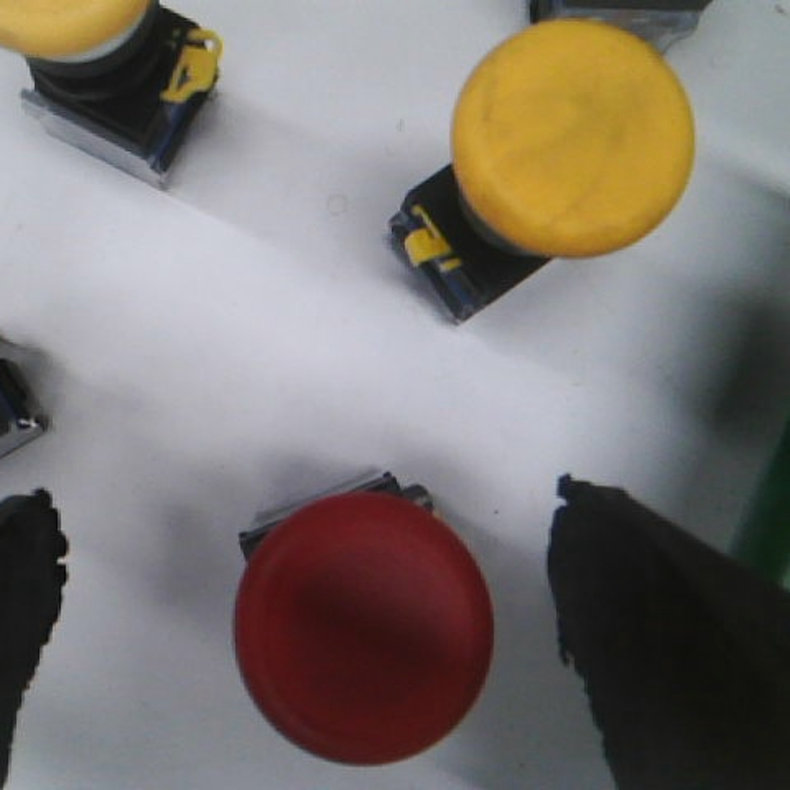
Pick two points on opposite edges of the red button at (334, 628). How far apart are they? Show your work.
Physical size ≈ 3.8 cm
Edges: (236, 628), (491, 628)
Size in the image = 491 − 236 = 255 px
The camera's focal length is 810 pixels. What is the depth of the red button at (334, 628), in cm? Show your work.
Distance = focal length × physical size / size in the image = 810 × 3.8 / 255 = 12.1 cm
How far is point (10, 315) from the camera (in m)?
0.198
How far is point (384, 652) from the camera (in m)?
0.118
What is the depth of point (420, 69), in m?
0.206
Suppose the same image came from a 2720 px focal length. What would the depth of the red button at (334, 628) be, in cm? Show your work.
Distance = focal length × physical size / size in the image = 2720 × 3.8 / 255 = 40.5 cm
